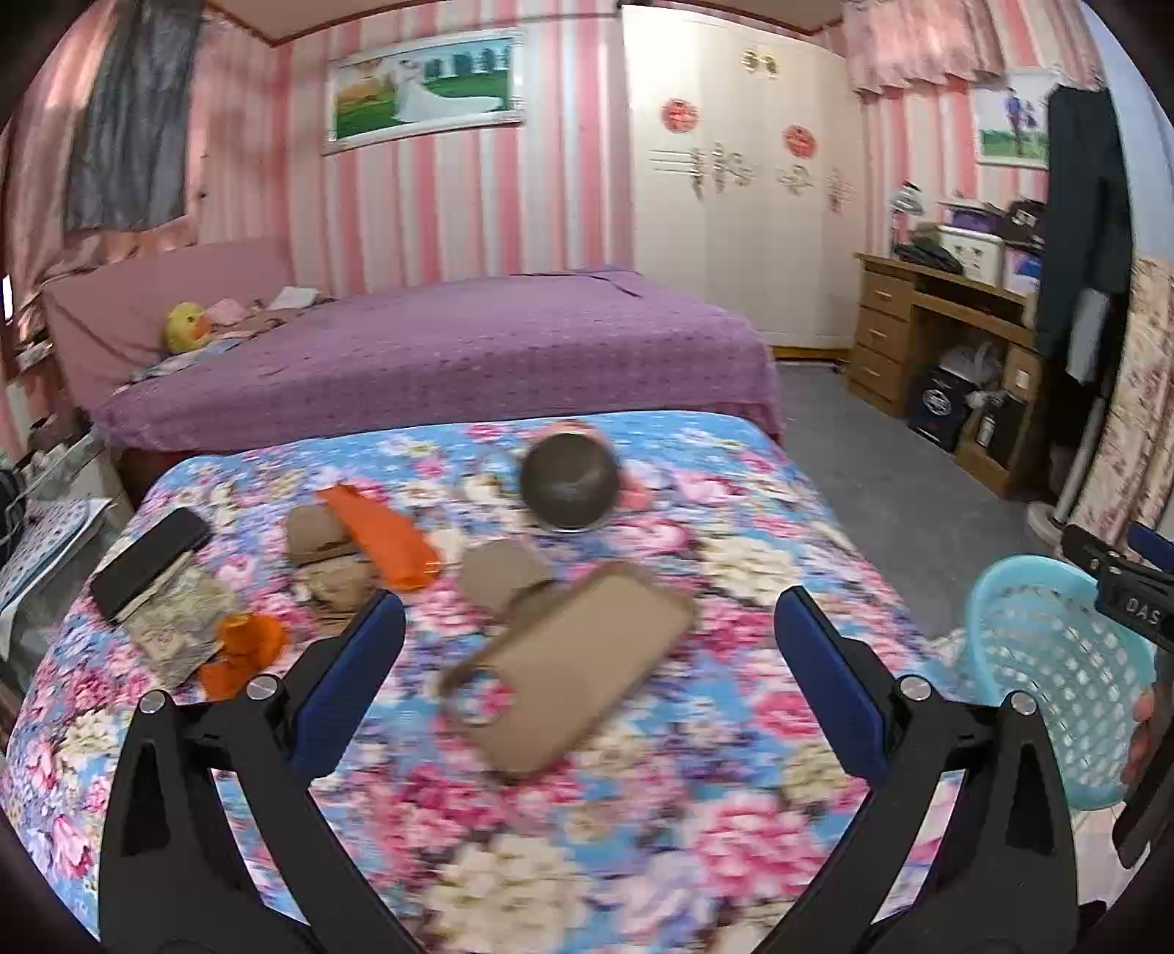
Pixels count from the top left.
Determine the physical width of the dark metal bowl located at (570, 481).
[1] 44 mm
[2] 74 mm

[2] 74 mm

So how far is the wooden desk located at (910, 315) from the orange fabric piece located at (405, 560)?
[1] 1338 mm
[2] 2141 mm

[2] 2141 mm

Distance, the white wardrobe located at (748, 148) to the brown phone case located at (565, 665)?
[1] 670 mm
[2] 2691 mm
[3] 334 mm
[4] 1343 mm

[2] 2691 mm

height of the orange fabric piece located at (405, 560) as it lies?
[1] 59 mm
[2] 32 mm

[2] 32 mm

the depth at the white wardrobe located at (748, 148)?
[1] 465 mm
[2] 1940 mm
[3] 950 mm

[2] 1940 mm

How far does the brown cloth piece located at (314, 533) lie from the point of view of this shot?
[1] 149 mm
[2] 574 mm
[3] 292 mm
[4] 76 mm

[3] 292 mm

